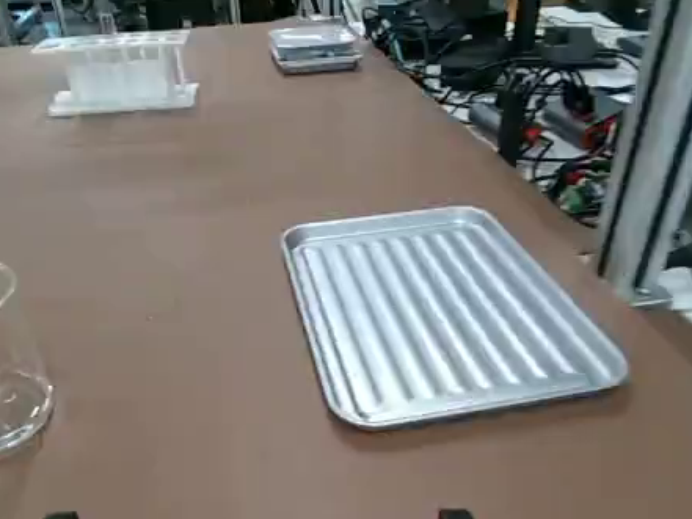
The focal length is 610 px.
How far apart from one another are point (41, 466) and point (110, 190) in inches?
15.79

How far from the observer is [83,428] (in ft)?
1.207

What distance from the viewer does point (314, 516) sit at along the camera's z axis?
316 millimetres

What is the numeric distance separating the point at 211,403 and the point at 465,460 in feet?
0.535

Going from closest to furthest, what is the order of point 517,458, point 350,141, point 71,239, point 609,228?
point 517,458
point 609,228
point 71,239
point 350,141

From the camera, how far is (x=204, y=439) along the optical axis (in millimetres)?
362

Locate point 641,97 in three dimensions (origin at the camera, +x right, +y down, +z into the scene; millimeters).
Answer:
(200, -109, 437)

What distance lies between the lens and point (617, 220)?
0.476 m

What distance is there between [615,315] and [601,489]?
0.171 meters

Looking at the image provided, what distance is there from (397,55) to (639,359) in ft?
2.679

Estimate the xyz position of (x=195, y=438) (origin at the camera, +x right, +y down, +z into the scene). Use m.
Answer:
(-0.093, 0.110, 0.362)

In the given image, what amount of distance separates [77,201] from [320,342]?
376mm

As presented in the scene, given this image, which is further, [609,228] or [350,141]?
[350,141]

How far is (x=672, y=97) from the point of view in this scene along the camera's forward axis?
1.365 ft

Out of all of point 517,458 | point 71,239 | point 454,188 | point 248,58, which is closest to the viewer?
point 517,458

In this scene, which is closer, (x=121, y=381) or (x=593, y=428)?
(x=593, y=428)

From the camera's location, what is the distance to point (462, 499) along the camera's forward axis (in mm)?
327

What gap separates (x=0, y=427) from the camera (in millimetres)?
361

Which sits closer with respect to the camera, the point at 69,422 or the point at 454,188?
the point at 69,422

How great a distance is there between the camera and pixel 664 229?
18.25 inches

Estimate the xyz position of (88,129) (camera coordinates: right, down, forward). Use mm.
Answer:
(-370, -187, 858)

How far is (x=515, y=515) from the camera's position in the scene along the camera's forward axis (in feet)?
1.046

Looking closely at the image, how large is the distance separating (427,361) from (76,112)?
73.7 centimetres
